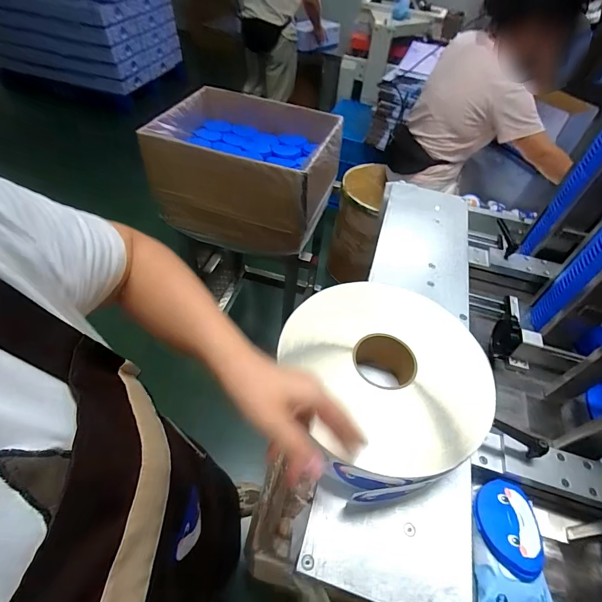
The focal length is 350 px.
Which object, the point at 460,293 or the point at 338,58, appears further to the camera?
the point at 338,58

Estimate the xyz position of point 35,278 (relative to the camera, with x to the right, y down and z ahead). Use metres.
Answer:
(-0.173, -0.014, 0.227)

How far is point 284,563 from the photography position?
2.701 ft

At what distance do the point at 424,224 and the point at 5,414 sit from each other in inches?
29.51

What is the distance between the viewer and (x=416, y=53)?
1.796 m

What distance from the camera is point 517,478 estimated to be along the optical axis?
0.441 m

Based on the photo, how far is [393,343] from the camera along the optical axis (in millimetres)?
477

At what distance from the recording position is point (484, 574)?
39.5 centimetres

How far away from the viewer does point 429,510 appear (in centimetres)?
40.4

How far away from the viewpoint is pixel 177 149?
90.1 cm

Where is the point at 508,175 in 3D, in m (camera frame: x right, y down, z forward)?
(0.879, -0.531, 1.475)

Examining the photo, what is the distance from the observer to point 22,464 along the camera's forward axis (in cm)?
18.7

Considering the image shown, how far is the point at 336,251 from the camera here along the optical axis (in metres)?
1.792

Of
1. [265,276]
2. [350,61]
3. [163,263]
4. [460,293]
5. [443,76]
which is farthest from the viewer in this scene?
[350,61]

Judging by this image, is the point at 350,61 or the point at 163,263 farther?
the point at 350,61

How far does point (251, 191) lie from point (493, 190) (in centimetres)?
118.8

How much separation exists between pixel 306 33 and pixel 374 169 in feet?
3.440

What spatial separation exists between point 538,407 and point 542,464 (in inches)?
5.52

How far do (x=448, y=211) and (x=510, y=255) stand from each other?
0.547 feet

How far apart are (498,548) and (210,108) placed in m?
1.293

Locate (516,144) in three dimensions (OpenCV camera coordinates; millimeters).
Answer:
(747, -543, 1207)

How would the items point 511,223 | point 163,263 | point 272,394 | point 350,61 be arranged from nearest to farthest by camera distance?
point 272,394, point 163,263, point 511,223, point 350,61

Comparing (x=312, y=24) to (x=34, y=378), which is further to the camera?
(x=312, y=24)
